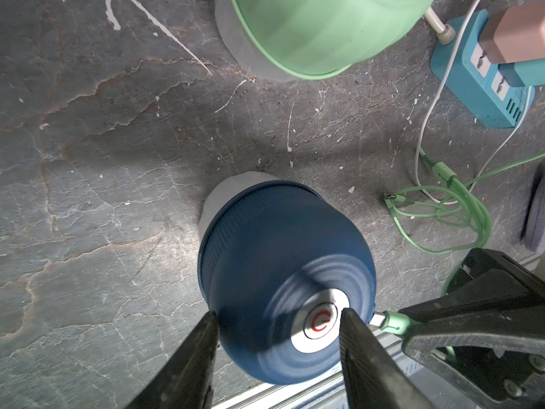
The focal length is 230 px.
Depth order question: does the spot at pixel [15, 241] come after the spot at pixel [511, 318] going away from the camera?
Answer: Yes
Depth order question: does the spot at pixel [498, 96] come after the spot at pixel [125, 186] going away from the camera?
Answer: Yes
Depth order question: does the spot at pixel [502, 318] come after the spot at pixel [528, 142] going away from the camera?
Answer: No
